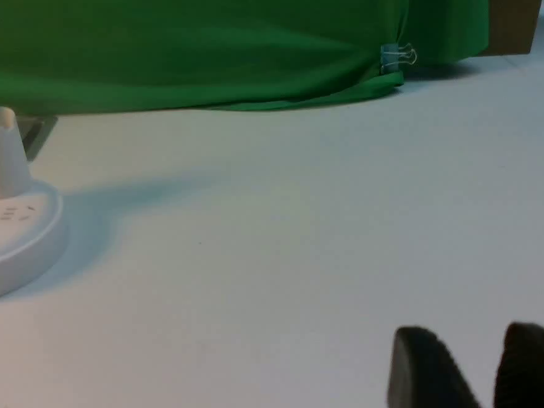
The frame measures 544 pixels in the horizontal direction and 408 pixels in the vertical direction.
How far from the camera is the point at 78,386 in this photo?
305 millimetres

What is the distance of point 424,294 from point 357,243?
2.63 inches

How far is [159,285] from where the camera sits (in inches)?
14.81

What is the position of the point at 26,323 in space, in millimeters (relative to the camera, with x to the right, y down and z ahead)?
(-154, 76, 347)

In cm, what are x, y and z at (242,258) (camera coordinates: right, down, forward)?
(-2.1, 3.9, 39.9)

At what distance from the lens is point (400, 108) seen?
0.613m

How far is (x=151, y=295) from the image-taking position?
0.368 meters

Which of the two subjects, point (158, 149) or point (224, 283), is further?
point (158, 149)

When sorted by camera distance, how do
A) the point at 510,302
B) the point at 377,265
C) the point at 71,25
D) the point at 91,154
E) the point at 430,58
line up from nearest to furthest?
the point at 510,302 → the point at 377,265 → the point at 91,154 → the point at 71,25 → the point at 430,58

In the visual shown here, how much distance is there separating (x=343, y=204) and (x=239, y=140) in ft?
0.497

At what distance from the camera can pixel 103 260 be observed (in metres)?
0.401

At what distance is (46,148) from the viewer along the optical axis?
55.7cm

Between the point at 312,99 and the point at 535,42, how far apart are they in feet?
1.199

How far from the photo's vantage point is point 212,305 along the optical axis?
0.358 m

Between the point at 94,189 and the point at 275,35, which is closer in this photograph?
the point at 94,189

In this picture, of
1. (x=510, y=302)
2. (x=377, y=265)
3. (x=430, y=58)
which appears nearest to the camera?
(x=510, y=302)

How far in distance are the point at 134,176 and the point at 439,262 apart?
0.901 feet

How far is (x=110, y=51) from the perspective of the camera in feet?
1.975

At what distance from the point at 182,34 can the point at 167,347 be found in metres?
0.380

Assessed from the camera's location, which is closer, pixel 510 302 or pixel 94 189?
pixel 510 302

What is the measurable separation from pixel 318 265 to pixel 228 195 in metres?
0.119

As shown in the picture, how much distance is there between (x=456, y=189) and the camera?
1.547 feet

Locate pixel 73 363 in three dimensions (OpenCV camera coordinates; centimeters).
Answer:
(-11.5, 9.2, 31.9)
